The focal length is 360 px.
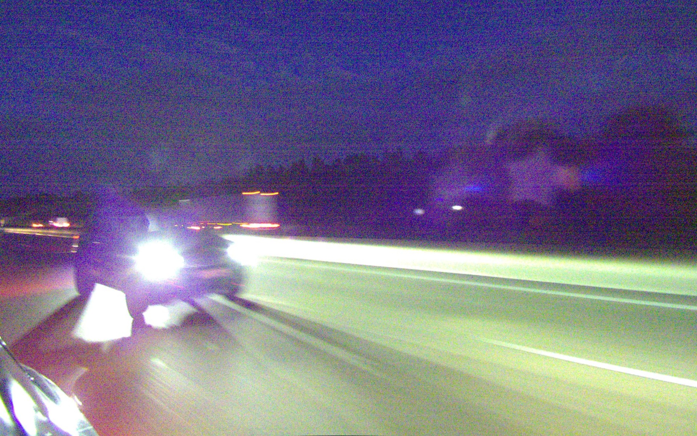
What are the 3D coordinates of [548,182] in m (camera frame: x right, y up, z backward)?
(18.60, 3.01, -32.84)

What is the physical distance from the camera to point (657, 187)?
1214 inches

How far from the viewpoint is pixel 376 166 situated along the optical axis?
63.7 metres

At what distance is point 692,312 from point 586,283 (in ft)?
7.43

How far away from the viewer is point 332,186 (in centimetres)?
4667

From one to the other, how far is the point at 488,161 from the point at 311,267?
35301 mm

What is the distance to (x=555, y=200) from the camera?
31.8 metres

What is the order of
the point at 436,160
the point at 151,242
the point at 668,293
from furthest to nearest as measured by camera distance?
the point at 436,160
the point at 151,242
the point at 668,293

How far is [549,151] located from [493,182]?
8761 millimetres

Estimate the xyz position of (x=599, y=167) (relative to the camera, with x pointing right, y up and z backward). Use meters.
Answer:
(21.98, 4.13, -31.10)

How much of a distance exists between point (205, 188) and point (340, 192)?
4278 centimetres

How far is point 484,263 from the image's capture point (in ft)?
30.0

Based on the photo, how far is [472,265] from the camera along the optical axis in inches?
367

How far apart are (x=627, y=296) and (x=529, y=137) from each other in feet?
130

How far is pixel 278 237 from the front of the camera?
14717 millimetres

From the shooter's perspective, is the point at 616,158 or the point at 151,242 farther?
the point at 616,158

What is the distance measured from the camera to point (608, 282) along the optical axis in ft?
24.2

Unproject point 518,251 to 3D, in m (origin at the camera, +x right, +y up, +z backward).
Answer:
(4.23, -0.83, -8.76)

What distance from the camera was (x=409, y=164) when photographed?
5214cm

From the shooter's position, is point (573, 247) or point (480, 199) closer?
point (573, 247)

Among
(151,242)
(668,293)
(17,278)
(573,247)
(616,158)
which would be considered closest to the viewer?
(668,293)

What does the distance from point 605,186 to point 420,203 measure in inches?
645

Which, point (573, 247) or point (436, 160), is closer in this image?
point (573, 247)
